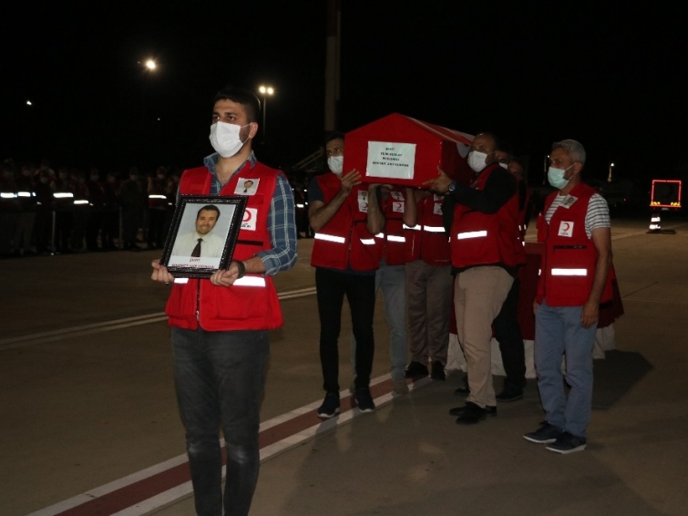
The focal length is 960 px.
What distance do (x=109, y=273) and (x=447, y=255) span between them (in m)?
9.31

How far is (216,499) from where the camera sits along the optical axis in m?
4.29

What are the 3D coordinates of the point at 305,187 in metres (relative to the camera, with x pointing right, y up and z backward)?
(-1.19, 2.19, -29.87)

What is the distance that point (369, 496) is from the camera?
5.21 m

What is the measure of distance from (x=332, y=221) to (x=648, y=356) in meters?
4.32

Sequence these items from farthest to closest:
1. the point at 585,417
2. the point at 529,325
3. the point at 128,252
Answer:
the point at 128,252 > the point at 529,325 > the point at 585,417

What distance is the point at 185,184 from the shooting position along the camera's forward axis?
14.2 feet

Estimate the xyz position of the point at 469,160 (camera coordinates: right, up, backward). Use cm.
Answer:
(90, 69, -687)

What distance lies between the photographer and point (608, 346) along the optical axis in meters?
9.82

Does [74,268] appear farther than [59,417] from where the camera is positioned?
Yes

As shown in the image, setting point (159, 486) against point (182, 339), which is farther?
point (159, 486)

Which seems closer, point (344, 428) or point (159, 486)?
point (159, 486)

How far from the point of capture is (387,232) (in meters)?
7.87

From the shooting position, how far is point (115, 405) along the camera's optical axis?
23.5 feet

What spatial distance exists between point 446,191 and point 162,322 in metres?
5.43

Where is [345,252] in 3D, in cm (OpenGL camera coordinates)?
(1, 4, -686)

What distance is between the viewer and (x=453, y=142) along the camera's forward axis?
6783 mm

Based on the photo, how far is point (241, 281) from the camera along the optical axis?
4093mm

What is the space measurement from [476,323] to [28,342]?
5.00 m

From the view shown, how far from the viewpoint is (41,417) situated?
22.3 ft

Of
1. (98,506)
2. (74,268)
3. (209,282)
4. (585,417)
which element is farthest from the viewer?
(74,268)

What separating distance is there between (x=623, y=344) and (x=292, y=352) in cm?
363

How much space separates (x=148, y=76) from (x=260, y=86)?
24.9 feet
